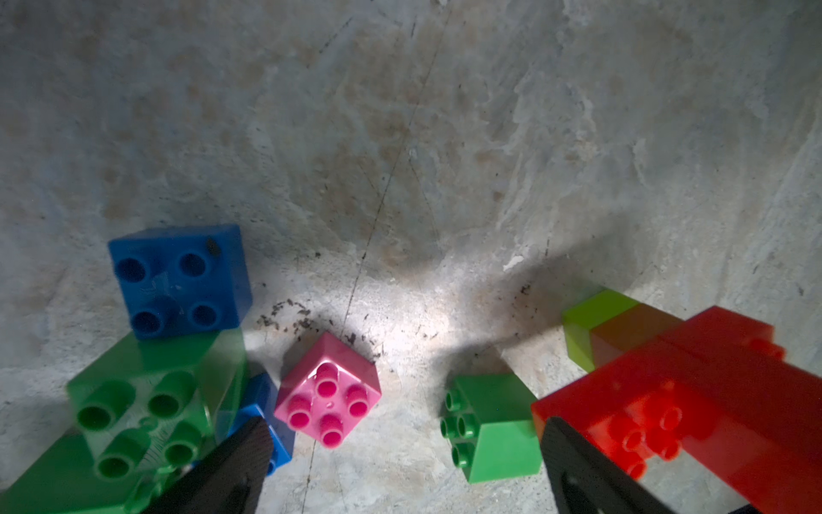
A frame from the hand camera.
[request] Please check if the fingers are aligned to the green brick at (491, 427) within 0.03 m.
a: No b: Yes
[reply] a
[request] Identify whether the pink brick at (328, 394) is left or right of the gripper in the image.
a: right b: left
[reply] b
[request] How far off is the green brick at (491, 427) from whoever took this picture?
a: 0.131 m b: 0.069 m
[reply] a
